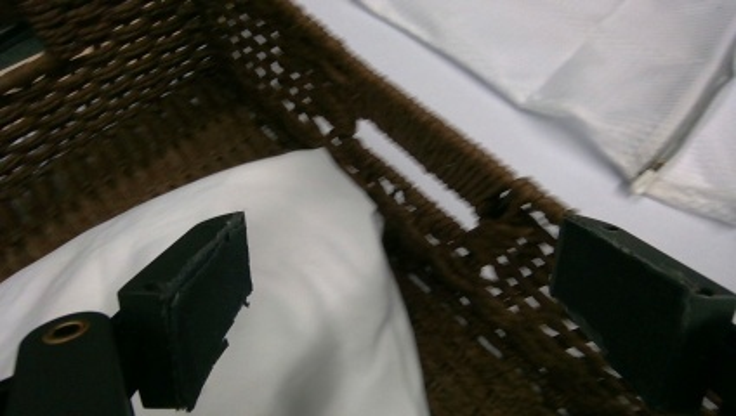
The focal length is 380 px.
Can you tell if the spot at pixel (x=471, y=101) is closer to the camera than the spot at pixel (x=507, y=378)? No
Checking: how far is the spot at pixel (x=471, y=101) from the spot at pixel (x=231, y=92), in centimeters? Best guess: 18.8 centimetres.
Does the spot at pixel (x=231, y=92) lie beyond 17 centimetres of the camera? Yes
